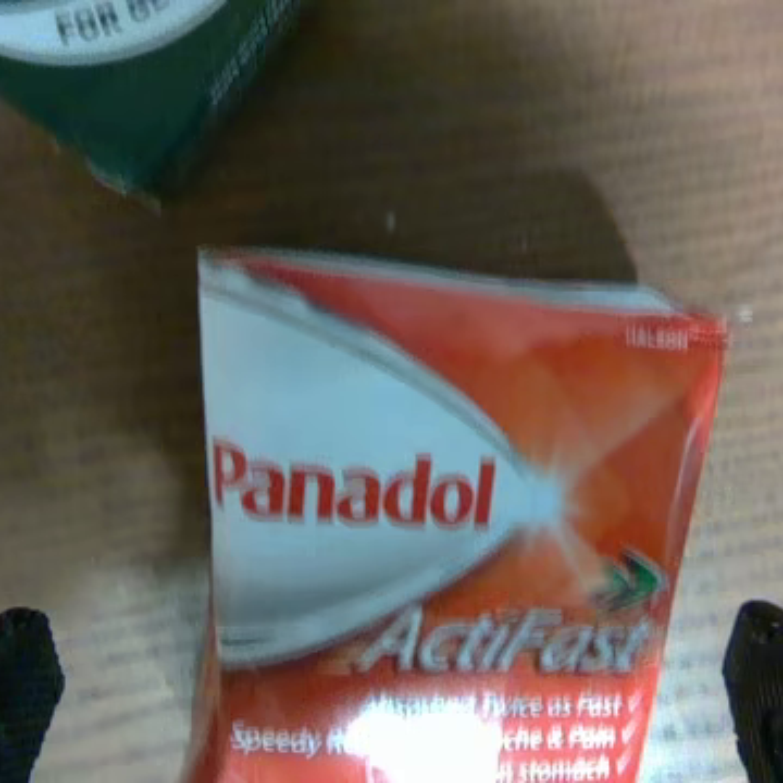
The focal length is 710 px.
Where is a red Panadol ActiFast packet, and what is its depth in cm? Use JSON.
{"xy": [460, 416], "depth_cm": 8.9}
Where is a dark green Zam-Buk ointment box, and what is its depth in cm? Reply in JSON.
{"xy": [125, 72], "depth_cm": 8.8}
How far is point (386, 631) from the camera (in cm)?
9.1
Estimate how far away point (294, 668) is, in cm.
9.0
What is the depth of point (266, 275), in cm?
8.7
